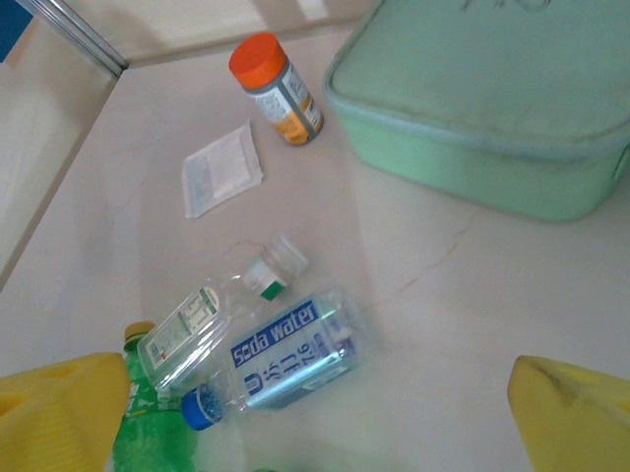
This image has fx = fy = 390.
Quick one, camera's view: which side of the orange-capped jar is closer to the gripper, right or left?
Right.

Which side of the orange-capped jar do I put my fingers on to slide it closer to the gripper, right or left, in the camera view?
Left.

